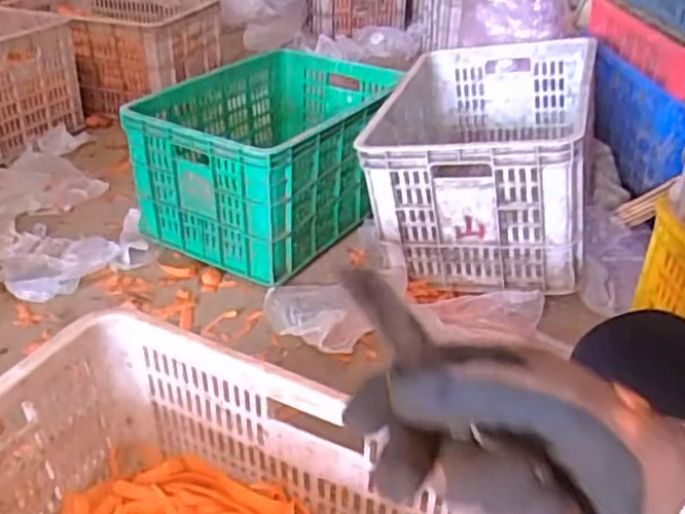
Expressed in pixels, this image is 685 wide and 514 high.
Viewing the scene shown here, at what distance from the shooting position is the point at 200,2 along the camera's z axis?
1.96m

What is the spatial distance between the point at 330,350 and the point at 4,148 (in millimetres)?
999

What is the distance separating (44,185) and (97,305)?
0.45 meters

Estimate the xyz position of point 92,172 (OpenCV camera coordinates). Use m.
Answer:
(-0.562, -0.190, 1.562)

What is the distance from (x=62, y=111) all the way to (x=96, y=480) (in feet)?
3.92

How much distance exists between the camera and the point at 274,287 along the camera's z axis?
47.21 inches

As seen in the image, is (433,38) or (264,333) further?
(433,38)

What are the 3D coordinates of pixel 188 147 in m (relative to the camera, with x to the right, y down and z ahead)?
(-0.257, -0.183, 1.163)

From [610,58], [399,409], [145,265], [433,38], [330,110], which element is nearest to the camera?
[399,409]

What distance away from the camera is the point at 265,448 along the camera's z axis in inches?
27.65

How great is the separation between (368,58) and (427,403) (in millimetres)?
2153

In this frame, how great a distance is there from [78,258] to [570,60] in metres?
1.02

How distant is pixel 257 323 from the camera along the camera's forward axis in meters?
1.14

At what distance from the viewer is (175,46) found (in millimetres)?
1768

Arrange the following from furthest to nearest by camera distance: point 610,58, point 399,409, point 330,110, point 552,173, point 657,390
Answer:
point 330,110 > point 610,58 > point 552,173 > point 657,390 > point 399,409

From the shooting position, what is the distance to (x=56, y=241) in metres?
1.32

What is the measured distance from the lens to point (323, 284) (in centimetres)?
122.2

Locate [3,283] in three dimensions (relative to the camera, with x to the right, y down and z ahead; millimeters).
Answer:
(-580, 45, 1190)

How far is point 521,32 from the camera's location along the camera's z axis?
148.9cm

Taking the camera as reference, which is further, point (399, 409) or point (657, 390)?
point (657, 390)

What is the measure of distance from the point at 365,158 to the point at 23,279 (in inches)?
24.06

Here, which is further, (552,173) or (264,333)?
(264,333)

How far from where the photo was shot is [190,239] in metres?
1.26
